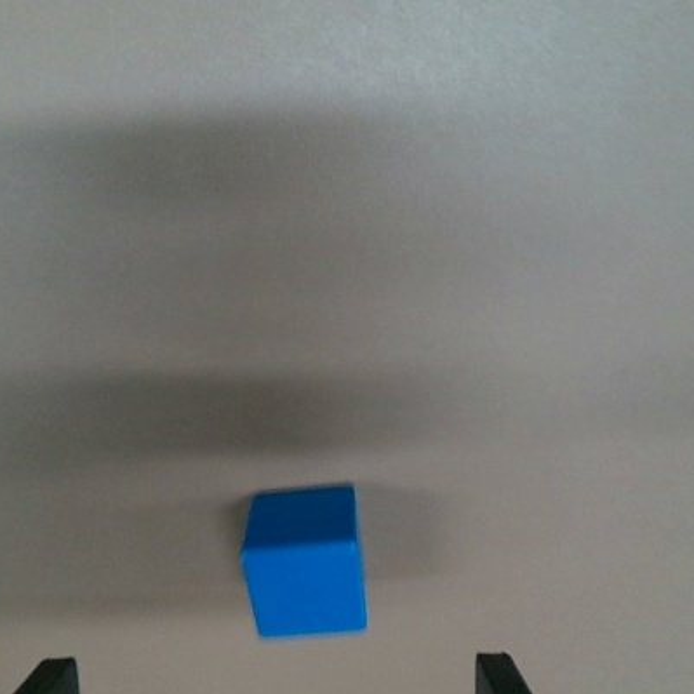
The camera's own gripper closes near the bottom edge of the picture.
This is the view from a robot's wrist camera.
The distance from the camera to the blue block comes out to 284 mm.
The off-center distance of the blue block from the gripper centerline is 3 mm to the right.
